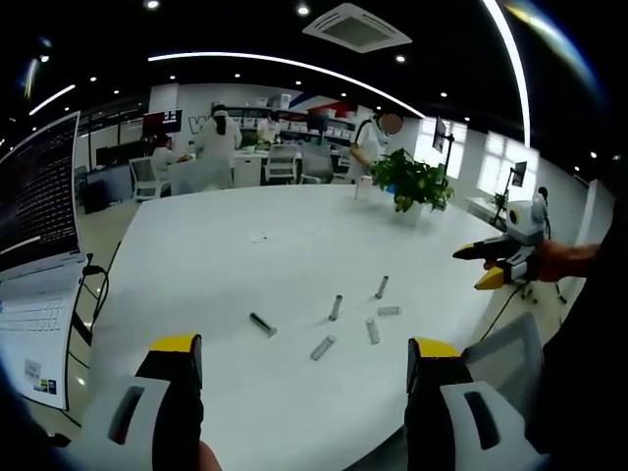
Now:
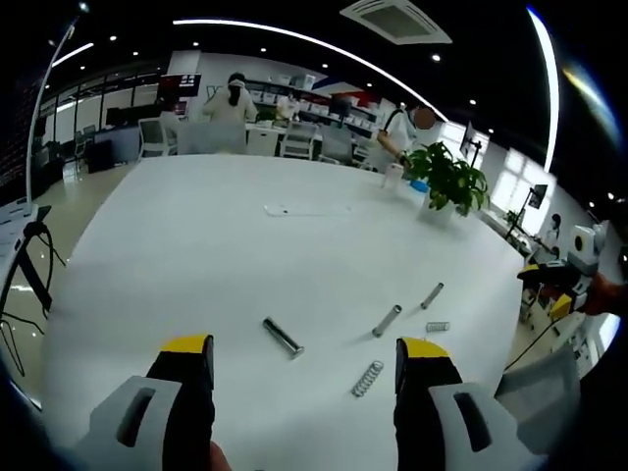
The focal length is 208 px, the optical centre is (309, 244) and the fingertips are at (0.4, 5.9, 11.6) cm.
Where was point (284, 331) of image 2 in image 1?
[264, 320]
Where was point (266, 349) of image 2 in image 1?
[250, 333]
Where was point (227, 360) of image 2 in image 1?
[221, 346]
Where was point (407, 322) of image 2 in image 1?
[360, 309]
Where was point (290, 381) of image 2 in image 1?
[267, 353]
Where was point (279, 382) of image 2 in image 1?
[258, 354]
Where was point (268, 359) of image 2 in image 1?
[251, 339]
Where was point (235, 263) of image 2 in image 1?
[229, 280]
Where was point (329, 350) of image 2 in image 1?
[295, 330]
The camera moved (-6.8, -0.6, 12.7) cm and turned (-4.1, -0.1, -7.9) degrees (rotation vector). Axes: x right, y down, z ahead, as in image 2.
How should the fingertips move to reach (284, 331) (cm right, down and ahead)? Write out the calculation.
Same point in image 1: (264, 320)
Lens distortion: small
Without the rotation = (264, 320) rotated by (4.1, 0.1, 7.9) degrees = (257, 297)
Disparity in y = 297 - 331 = -34 px
Pixels from centre = 297 - 244 = 53 px
Depth = (focal length * move down - pixels from centre * move ahead) / disparity = (208 * (-0.6) - 53 * 12.7) / (-34) = (-124.8 - 673.1) / (-34) = -797.9 / (-34) = 23.5 cm
Right of the camera ≈ -2.9 cm
Down from the camera ≈ 10.5 cm
From the fingertips = (right, down, depth) - fingertips = (-2.9, 10.5, 23.5) - (0.4, 5.9, 11.6) = (-3.3, 4.6, 11.9) cm
Between the fingers? no
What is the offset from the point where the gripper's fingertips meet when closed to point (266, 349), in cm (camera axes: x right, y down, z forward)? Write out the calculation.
Same point in image 1: (250, 333)
Lens distortion: large, but it mostly cancels out here
Without the rotation = (250, 333) rotated by (4.1, 0.1, 7.9) degrees = (242, 307)
Disparity in y = 307 - 349 = -42 px
Pixels from centre = 307 - 244 = 63 px
Depth = (focal length * move down - pixels from centre * move ahead) / disparity = (208 * (-0.6) - 63 * 12.7) / (-42) = (-124.8 - 800.1) / (-42) = -924.9 / (-42) = 22.0 cm
Right of the camera ≈ -5.0 cm
Down from the camera ≈ 12.4 cm
From the fingertips = (right, down, depth) - fingertips = (-5.0, 12.4, 22.0) - (0.4, 5.9, 11.6) = (-5.4, 6.5, 10.4) cm
Between the fingers? no
